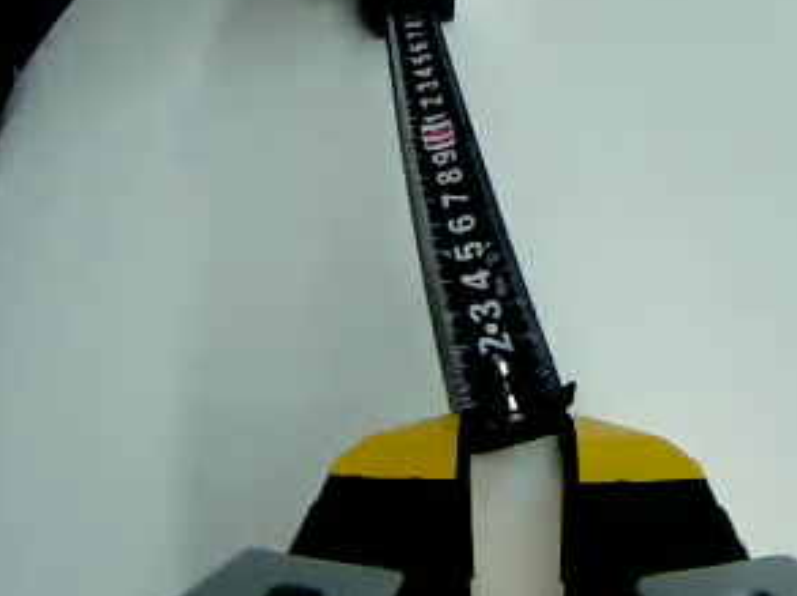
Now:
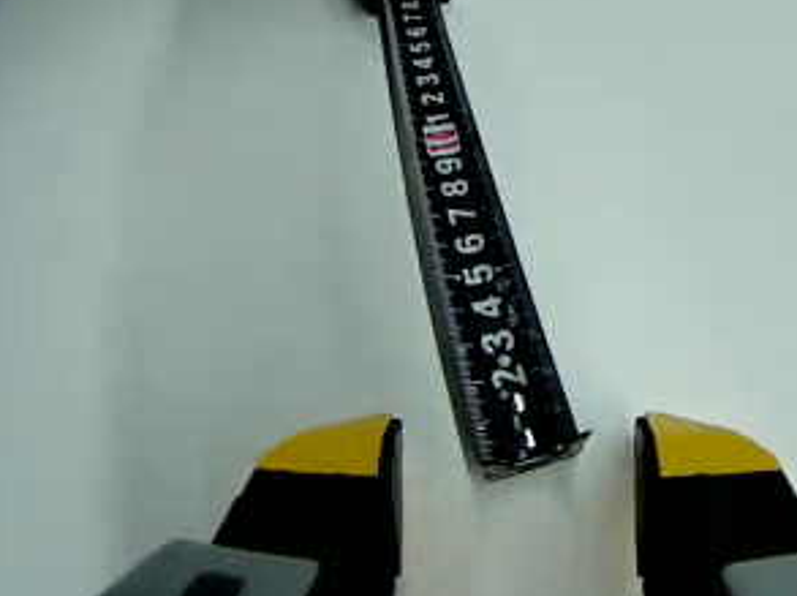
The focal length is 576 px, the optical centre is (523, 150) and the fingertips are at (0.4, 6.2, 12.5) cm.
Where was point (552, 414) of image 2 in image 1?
[538, 377]
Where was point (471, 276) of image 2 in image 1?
[462, 252]
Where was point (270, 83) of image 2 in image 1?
[288, 104]
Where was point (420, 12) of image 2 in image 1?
[422, 29]
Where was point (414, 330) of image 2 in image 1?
[412, 306]
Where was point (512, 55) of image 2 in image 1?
[518, 70]
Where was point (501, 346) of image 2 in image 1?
[488, 315]
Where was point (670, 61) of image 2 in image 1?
[666, 55]
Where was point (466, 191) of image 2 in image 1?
[460, 179]
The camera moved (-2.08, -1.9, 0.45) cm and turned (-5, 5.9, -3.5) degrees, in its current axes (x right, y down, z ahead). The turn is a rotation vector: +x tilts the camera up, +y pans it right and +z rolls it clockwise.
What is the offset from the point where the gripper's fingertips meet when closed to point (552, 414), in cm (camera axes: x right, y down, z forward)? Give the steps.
Match in image 1: (538, 377)
Lens distortion: significant, but it mostly cancels in the depth
Without the rotation = (538, 377) rotated by (5, -5.9, 3.5) degrees = (467, 320)
Shift in y = 320 - 414 = -94 px
Pixels from centre = 320 - 150 = 170 px
Depth = (focal length * move down - pixels from centre * move ahead) / shift = (576 * (-1.9) - 170 * 0.45) / (-94) = (-1094.4 - 76.5) / (-94) = -1170.9 / (-94) = 12.5 cm
Right of the camera ~ 0.7 cm
Down from the camera ~ 6.1 cm
From the fingertips = (right, down, depth) - fingertips = (0.7, 6.1, 12.5) - (0.4, 6.2, 12.5) = (0.3, -0.1, 0.0) cm
Would closing now pinch that exact spot? yes
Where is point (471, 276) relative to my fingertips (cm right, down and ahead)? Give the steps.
Match in image 1: (462, 252)
Lens distortion: small
Without the rotation = (462, 252) rotated by (5, -5.9, 3.5) degrees = (398, 196)
Shift in y = 196 - 276 = -80 px
Pixels from centre = 196 - 150 = 46 px
Depth = (focal length * move down - pixels from centre * move ahead) / shift = (576 * (-1.9) - 46 * 0.45) / (-80) = (-1094.4 - 20.7) / (-80) = -1115.1 / (-80) = 13.9 cm
Right of the camera = (x - centre x) * depth / focal length = (471 - 523) * 13.9 / 576 = -1.3 cm
Down from the camera = (y - centre y) * depth / focal length = (276 - 150) * 13.9 / 576 = 3.0 cm
From the fingertips = (right, down, depth) - fingertips = (-1.3, 3.0, 13.9) - (0.4, 6.2, 12.5) = (-1.7, -3.2, 1.4) cm
Would closing now pinch that exact spot? no
